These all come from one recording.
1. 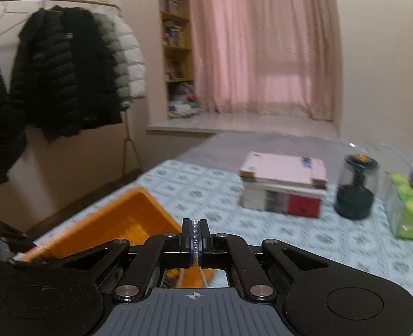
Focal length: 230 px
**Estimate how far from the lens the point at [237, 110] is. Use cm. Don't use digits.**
Two hundred twenty-one centimetres

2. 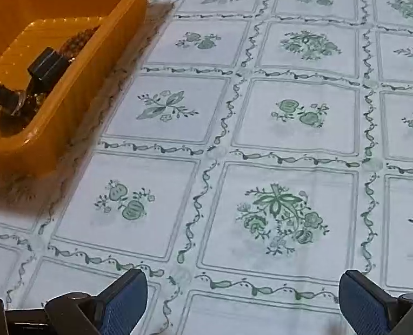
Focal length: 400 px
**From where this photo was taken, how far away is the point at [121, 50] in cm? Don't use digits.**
Thirty-five centimetres

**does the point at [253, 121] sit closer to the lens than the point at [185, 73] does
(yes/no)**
Yes

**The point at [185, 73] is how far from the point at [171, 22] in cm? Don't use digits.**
Nine centimetres

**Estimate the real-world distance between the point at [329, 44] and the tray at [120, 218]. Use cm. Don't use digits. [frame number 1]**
Two hundred eight centimetres

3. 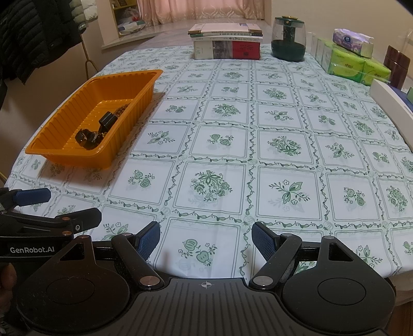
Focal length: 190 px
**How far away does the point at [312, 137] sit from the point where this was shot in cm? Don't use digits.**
Twenty-eight centimetres

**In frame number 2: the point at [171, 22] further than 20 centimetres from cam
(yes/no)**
Yes

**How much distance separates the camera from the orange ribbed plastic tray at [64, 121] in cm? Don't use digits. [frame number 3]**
Thirty-two centimetres

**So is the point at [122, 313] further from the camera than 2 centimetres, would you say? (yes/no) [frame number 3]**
Yes

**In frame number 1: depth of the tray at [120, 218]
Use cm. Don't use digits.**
Forty centimetres

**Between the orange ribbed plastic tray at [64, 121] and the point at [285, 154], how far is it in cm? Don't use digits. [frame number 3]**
Forty-four centimetres

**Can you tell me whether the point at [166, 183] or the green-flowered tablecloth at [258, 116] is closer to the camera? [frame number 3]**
The point at [166, 183]

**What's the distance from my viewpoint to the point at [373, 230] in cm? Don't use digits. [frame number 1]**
Forty-six centimetres

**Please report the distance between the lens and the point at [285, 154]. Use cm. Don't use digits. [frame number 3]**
Twenty-seven centimetres

